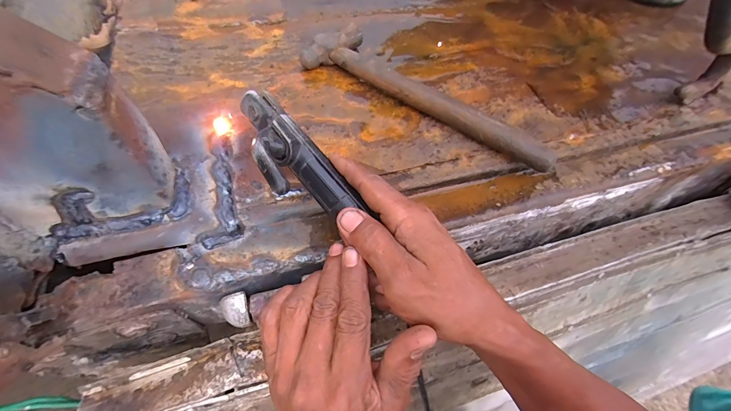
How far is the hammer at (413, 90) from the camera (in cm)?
35.3
